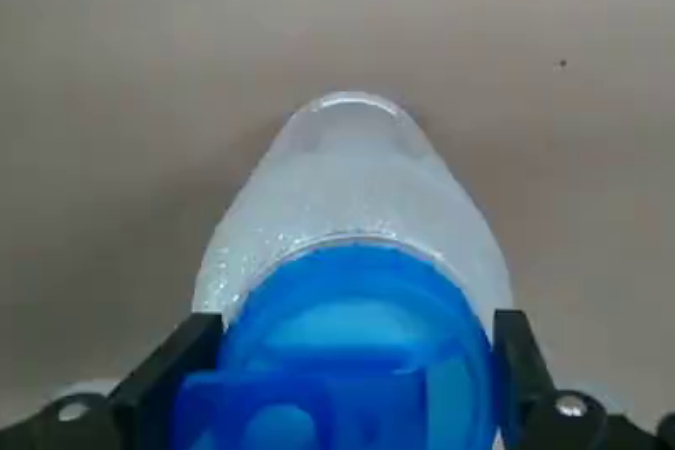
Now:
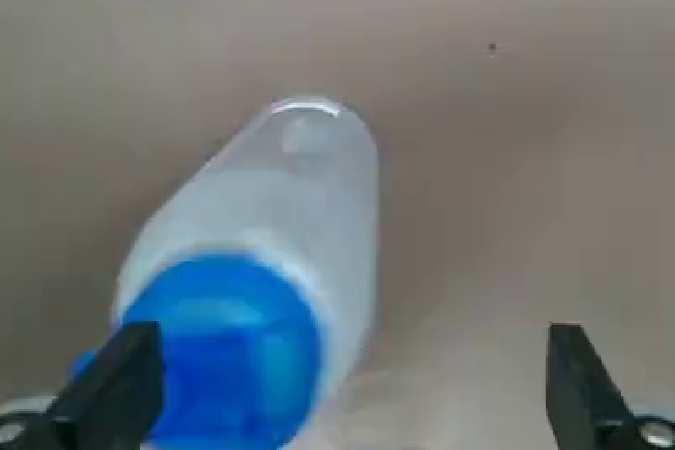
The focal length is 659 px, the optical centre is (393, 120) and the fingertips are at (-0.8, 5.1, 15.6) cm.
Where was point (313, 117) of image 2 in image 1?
[378, 111]
